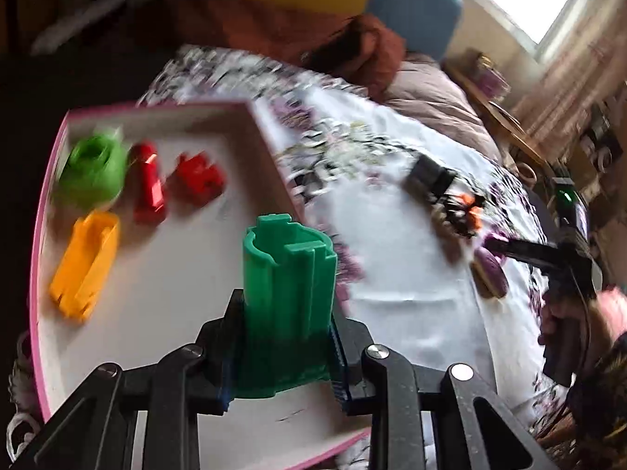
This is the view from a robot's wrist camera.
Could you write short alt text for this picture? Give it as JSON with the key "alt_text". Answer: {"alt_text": "A black gripper holds an object above a tray of colourful pieces, with a floral cloth beside it."}
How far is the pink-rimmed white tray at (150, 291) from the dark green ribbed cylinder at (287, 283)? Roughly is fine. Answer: 126mm
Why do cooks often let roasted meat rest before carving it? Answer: So it keeps more of its juices.
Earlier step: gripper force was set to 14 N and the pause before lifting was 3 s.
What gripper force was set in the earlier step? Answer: The gripper force was set to 14 N.
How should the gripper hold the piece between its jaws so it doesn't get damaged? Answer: Grip it firmly enough not to slip, but gently enough not to squash its sides.
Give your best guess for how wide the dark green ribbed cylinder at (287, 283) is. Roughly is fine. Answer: 27mm
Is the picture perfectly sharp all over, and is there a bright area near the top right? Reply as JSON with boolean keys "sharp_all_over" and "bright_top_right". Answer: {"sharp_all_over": false, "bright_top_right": true}
